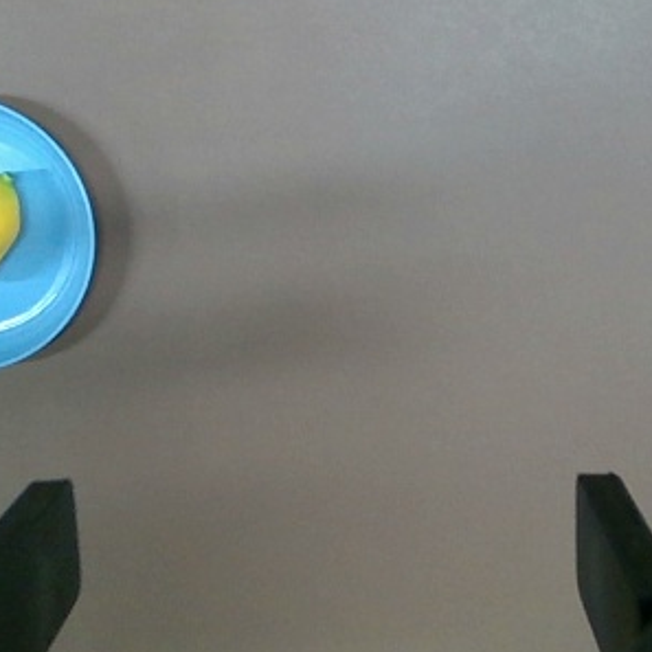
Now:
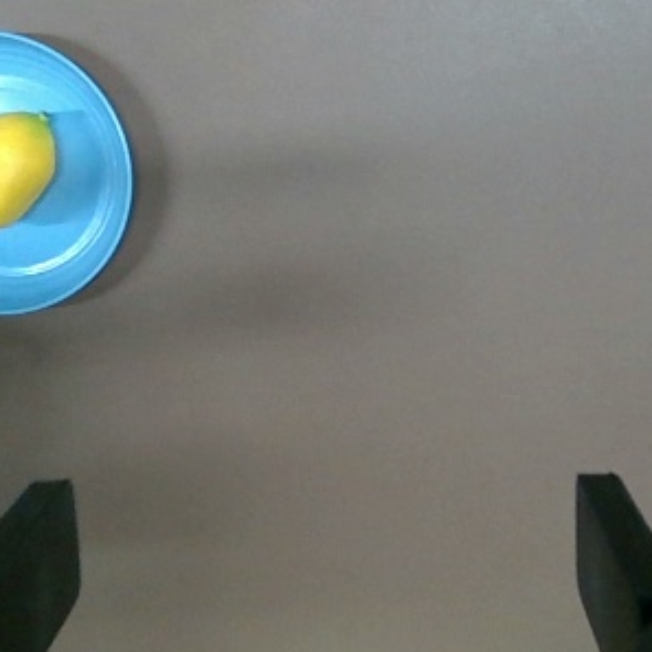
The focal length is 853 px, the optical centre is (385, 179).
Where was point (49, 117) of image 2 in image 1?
[12, 176]
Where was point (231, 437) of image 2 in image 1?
[205, 487]
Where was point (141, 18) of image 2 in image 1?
[101, 73]
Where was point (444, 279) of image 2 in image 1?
[410, 319]
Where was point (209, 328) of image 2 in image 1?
[179, 376]
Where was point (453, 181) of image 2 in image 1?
[414, 220]
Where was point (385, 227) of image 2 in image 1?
[348, 268]
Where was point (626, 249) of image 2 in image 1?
[591, 280]
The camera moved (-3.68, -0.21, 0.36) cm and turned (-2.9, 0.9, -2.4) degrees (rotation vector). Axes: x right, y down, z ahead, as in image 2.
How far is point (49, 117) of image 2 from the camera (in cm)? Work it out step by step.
Match in image 1: (12, 176)
Lens distortion: small
Without the rotation = (12, 176) rotated by (2.9, -0.9, 2.4) degrees = (-3, 117)
Parallax in x = -3 − 49 = -52 px
Pixels from centre = -3 − 385 = -388 px
Depth = (focal length × move right − pixels from centre × move ahead) / parallax = (853 × (-3.68) − (-388) × 0.36) / (-52) = (-3139.04 − (-139.68)) / (-52) = -2999.36 / (-52) = 57.7 cm
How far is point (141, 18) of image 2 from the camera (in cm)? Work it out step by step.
Match in image 1: (101, 73)
Lens distortion: small
Without the rotation = (101, 73) rotated by (2.9, -0.9, 2.4) degrees = (89, 16)
Parallax in x = 89 − 141 = -52 px
Pixels from centre = 89 − 385 = -296 px
Depth = (focal length × move right − pixels from centre × move ahead) / parallax = (853 × (-3.68) − (-296) × 0.36) / (-52) = (-3139.04 − (-106.56)) / (-52) = -3032.48 / (-52) = 58.3 cm
